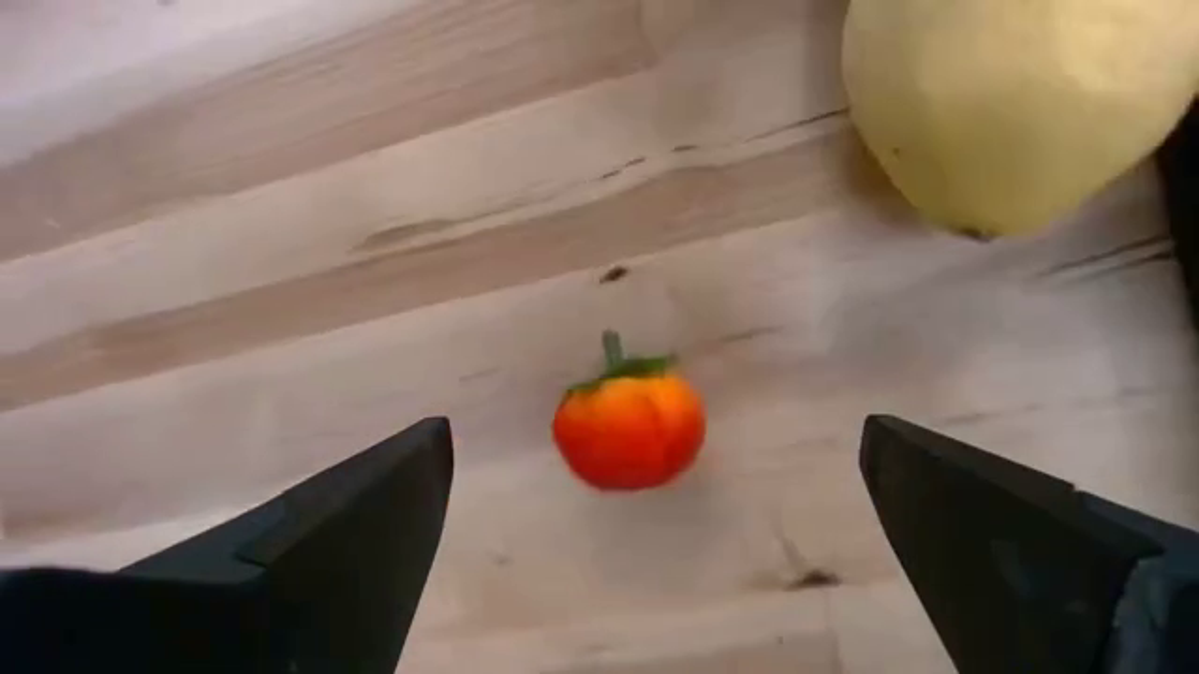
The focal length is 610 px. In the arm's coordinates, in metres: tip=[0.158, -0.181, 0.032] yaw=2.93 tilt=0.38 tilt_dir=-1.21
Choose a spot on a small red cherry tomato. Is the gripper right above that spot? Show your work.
Small red cherry tomato: pixel (632, 425)
Going straight down, the gripper lands at: (680, 423)
Error right in the image ≈ -0.010 m
Error up in the image ≈ 0.000 m
Image right, in the arm's axes = (cos(yaw), sin(yaw)) = (cos(2.93), sin(2.93)) = (-0.978, 0.210)
Image up, in the arm's axes = (-sin(yaw), cos(yaw)) = (-0.210, -0.978)
Move = error right × image right + error up × image up = -0.010 × (-0.978, 0.210) + 0.000 × (-0.210, -0.978) = (0.010, -0.002) m
New position = tip + move = (0.158, -0.181) + (0.010, -0.002) = (0.168, -0.183) m
Distance to move = √(0.010² + (-0.002)²) = 0.010 m
Lined up (within 0.02 m)? 0.010 < 0.02, so yes
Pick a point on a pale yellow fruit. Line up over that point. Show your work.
Pale yellow fruit: pixel (1012, 102)
Going straight down, the gripper lands at: (680, 423)
Error right in the image ≈ 0.053 m
Error up in the image ≈ 0.056 m
Image right, in the arm's axes = (cos(yaw), sin(yaw)) = (cos(2.93), sin(2.93)) = (-0.978, 0.210)
Image up, in the arm's axes = (-sin(yaw), cos(yaw)) = (-0.210, -0.978)
Move = error right × image right + error up × image up = 0.053 × (-0.978, 0.210) + 0.056 × (-0.210, -0.978) = (-0.064, -0.044) m
New position = tip + move = (0.158, -0.181) + (-0.064, -0.044) = (0.094, -0.225) m
Distance to move = √((-0.064)² + (-0.044)²) = 0.078 m
Already lined up (within 0.02 m)? 0.078 ≥ 0.02, so no
